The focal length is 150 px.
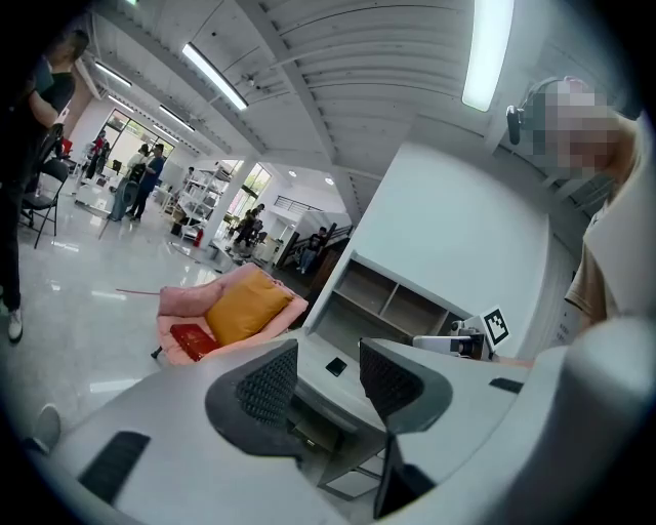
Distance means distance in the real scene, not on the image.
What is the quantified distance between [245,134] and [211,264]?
289.2 cm

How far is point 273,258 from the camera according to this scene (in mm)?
4909

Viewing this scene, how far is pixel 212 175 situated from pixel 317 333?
166.42 inches

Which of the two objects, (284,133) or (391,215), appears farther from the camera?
(284,133)

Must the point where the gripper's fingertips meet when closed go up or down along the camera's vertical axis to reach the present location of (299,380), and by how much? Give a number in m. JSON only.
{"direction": "down", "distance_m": 0.429}

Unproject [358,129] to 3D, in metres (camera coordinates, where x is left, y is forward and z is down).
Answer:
(-0.404, 1.666, -1.764)

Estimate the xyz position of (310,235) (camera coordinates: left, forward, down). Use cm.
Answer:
(61.6, 531.5, -94.3)

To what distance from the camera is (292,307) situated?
3.205ft

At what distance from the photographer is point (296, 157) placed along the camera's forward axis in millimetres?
2785

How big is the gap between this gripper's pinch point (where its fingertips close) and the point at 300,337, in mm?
881

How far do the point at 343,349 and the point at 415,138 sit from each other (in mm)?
1808

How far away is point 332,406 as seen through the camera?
47.5 cm

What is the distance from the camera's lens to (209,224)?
10.559 feet

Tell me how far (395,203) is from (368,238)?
1.056 feet

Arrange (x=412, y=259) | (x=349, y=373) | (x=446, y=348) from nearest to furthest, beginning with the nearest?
(x=446, y=348)
(x=349, y=373)
(x=412, y=259)

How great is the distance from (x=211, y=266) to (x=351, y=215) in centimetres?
360.2

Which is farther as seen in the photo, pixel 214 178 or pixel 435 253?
pixel 214 178

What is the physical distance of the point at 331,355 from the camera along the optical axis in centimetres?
85.5

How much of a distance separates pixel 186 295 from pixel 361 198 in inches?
140.88

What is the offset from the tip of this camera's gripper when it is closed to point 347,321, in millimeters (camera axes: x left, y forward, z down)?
(-127, 884, 343)

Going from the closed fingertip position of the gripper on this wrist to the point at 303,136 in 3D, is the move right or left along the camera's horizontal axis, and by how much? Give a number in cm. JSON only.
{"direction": "left", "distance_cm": 42.6}

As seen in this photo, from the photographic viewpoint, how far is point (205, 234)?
3199 millimetres

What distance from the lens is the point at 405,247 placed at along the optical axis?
3.025ft

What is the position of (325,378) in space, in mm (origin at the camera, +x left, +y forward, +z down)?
(11, 607, 531)

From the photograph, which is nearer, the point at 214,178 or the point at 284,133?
the point at 284,133

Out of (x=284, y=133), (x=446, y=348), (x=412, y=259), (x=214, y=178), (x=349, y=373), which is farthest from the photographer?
(x=214, y=178)

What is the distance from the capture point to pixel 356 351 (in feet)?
3.09
